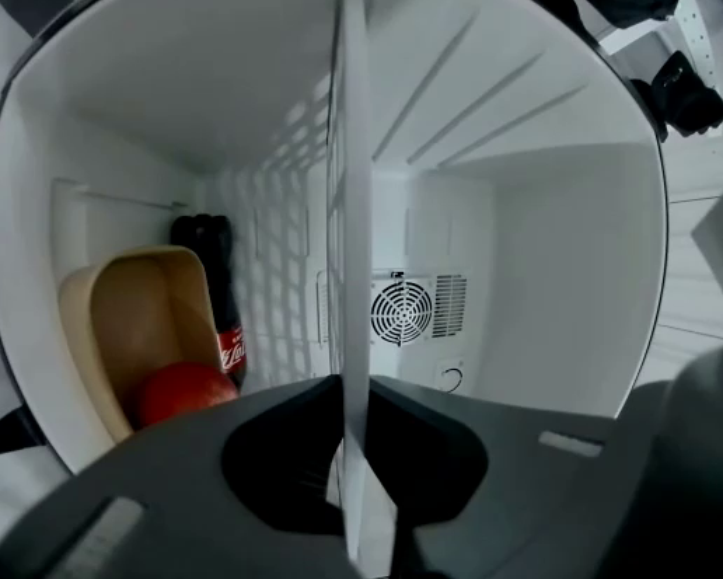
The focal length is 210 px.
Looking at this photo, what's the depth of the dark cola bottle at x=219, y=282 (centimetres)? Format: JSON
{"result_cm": 17.6}

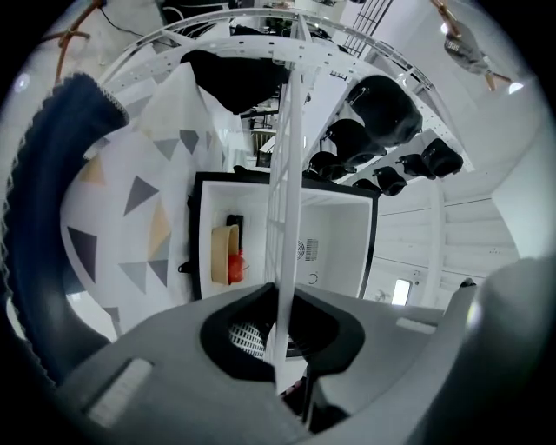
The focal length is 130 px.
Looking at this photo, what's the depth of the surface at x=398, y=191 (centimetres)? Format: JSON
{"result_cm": 63.8}

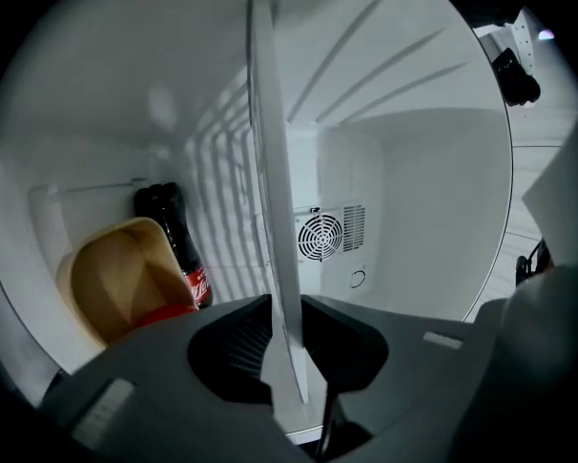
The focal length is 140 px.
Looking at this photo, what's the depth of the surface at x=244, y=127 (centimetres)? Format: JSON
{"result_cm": 16.1}

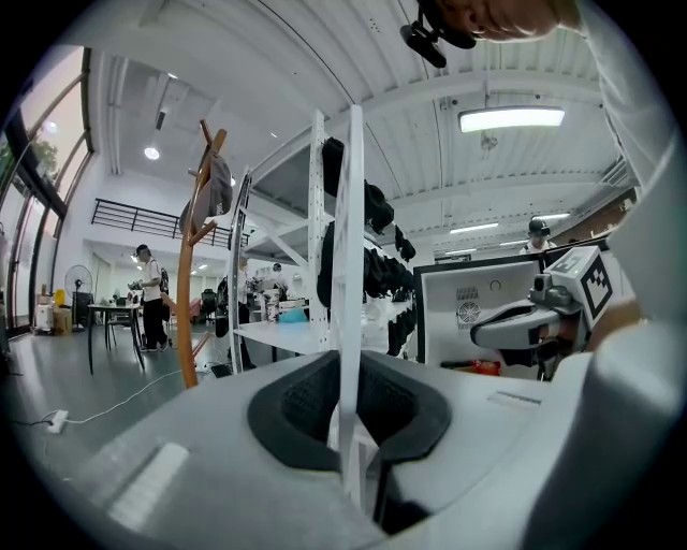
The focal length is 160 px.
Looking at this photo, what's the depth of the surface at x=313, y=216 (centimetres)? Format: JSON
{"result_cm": 47.6}

